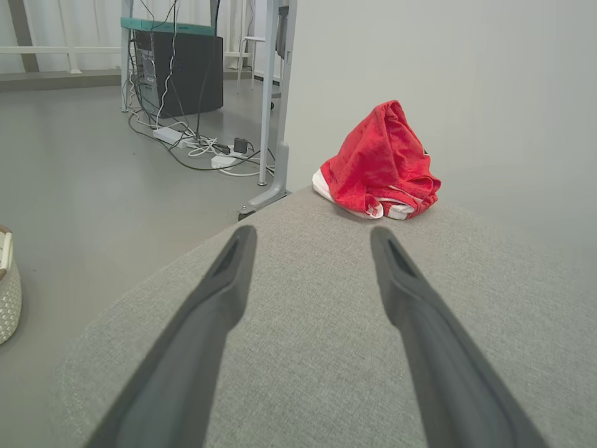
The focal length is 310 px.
How far is the surface at column 51, row 198 from me, looking through this camera, in mm? Roughly 1105mm
What's the depth of the surface at column 507, row 354 in this frame, in mm? Roughly 224mm
Which is the far one, the surface at column 53, row 225 or the surface at column 175, row 302? The surface at column 53, row 225
In this photo, does the surface at column 254, row 176 lie less than 1000mm from the point the shot was taken from? No
